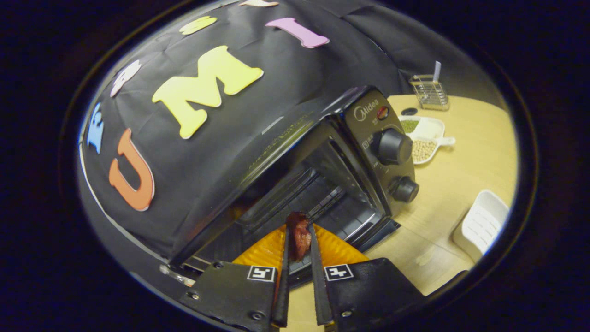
The camera is separated from the lowered door at (361, 232) by 17 centimetres.
The spot at pixel (389, 181) has a depth from the camera of 13 centimetres.
Relative to the camera, the spot at pixel (272, 85) is deeper than the spot at pixel (243, 206) by 34 centimetres.
The distance from the camera to the spot at pixel (219, 254) is 19 centimetres.
Ranking the spot at pixel (275, 258) and the spot at pixel (264, 68) by depth, the farther comes out as the spot at pixel (264, 68).
The z-distance from the camera to the spot at pixel (248, 65) is 39 centimetres.
